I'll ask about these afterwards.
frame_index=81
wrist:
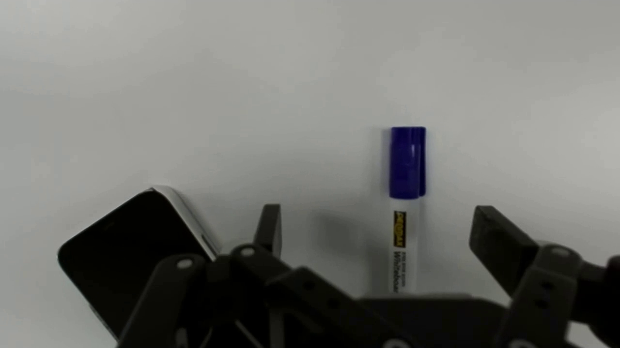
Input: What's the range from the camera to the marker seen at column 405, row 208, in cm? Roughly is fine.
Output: 18
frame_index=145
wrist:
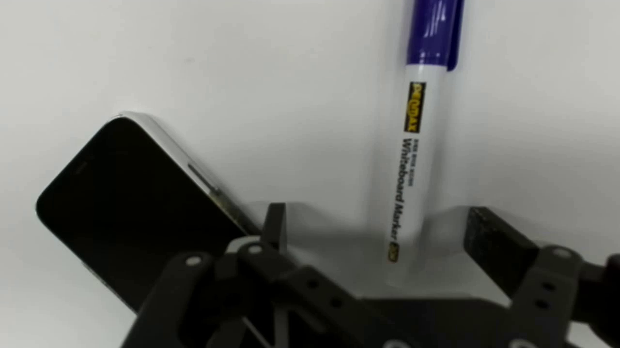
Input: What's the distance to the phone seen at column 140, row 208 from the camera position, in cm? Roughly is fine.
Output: 16
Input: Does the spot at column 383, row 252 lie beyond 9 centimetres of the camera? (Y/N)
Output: Y
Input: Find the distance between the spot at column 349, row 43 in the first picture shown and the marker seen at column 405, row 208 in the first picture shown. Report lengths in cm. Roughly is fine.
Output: 9
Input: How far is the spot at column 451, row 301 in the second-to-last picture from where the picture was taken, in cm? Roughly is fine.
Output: 9
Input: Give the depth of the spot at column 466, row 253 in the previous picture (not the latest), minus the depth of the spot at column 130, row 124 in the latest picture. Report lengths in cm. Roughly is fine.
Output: 5
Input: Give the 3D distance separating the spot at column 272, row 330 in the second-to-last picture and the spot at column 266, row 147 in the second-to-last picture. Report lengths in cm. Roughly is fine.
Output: 11
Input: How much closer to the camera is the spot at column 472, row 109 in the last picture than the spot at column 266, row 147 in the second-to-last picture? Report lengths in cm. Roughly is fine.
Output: 4
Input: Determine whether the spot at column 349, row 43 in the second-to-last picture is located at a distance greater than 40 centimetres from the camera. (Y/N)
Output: N
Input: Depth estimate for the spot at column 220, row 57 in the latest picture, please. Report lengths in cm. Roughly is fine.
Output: 15
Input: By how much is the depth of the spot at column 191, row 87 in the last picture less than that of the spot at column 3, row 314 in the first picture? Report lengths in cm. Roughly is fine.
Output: 5
